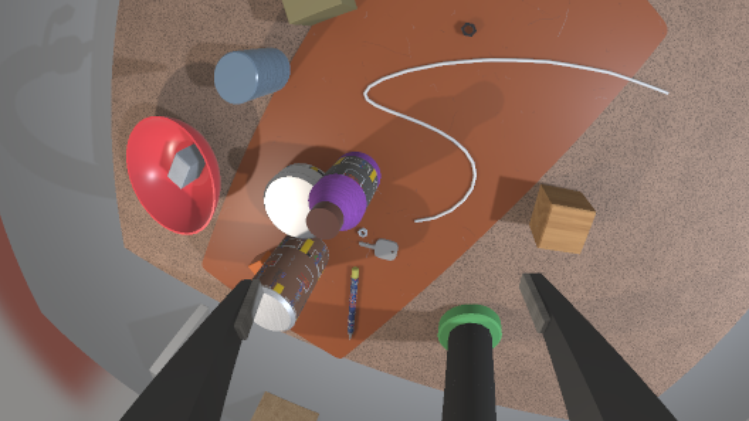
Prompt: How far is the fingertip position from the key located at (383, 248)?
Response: 31.6cm

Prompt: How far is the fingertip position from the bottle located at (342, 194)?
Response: 19.9cm

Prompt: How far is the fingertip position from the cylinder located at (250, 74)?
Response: 25.7cm

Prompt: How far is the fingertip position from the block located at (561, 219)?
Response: 26.7cm

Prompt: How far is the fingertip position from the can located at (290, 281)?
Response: 27.1cm

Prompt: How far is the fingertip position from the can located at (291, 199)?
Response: 29.0cm

